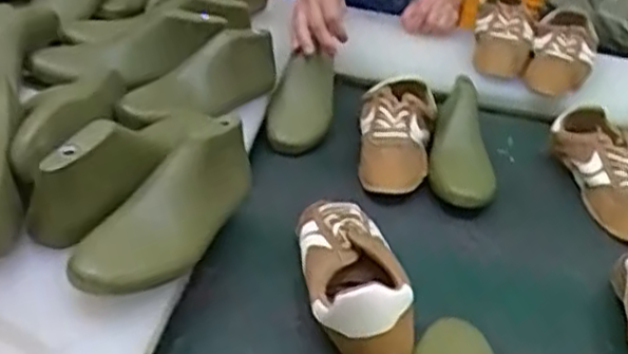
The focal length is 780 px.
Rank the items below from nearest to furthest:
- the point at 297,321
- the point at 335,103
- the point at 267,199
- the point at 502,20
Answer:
the point at 297,321
the point at 267,199
the point at 335,103
the point at 502,20

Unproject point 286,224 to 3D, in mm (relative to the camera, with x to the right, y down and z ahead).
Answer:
(-32, 55, 911)

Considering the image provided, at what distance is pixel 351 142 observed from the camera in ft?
3.353

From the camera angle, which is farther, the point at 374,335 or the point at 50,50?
the point at 50,50

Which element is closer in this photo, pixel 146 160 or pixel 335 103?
pixel 146 160

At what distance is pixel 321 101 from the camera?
1.129 meters

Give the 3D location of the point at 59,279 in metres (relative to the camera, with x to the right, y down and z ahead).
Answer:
(-0.210, 0.085, 0.645)

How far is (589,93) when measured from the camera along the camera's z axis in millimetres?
1213

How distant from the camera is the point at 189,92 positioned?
0.957 metres

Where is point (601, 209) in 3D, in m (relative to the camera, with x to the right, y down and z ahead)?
(0.362, 0.041, 0.995)

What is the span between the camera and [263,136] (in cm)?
102.3

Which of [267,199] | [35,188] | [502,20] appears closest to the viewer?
[35,188]

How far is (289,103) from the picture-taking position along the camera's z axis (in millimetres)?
1090

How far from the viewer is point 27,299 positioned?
2.097ft

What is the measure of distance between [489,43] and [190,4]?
0.483 meters

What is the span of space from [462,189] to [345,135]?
6.77 inches

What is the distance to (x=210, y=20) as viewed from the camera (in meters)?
1.047

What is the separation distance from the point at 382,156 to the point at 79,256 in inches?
17.60

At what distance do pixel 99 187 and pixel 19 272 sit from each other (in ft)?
0.348

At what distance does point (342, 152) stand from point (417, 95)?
13.4cm

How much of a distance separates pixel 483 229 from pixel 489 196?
0.058m

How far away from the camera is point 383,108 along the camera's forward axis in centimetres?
103.8

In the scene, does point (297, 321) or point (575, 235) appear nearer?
point (297, 321)
